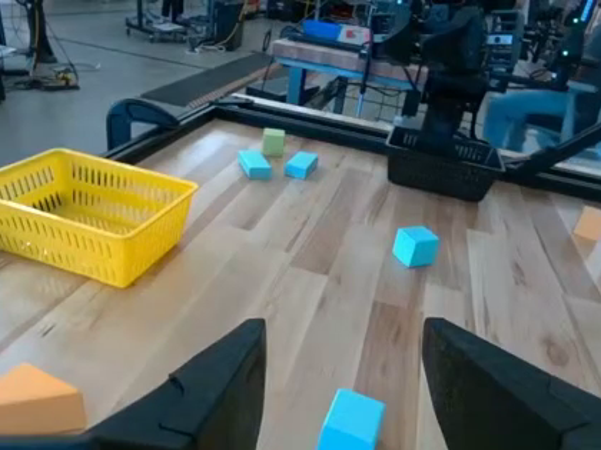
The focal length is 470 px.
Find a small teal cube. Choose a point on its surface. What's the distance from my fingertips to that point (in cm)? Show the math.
Where the fingertips would meet: pixel (352, 342), depth ≈ 11.0 cm
Small teal cube: pixel (415, 247), depth ≈ 45.1 cm
Forward = object depth - fingertip depth = 45.1 - 11.0 = 34.1 cm
Right of the fingertips ≈ 9.3 cm
Down from the fingertips ≈ -3.3 cm
Straight-line distance = √(forward² + right² + down²) = √(34.1² + 9.3² + (-3.3)²) = 35.5 cm
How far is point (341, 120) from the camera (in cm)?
82.0
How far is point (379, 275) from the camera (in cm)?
44.5
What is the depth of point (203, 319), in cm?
35.5
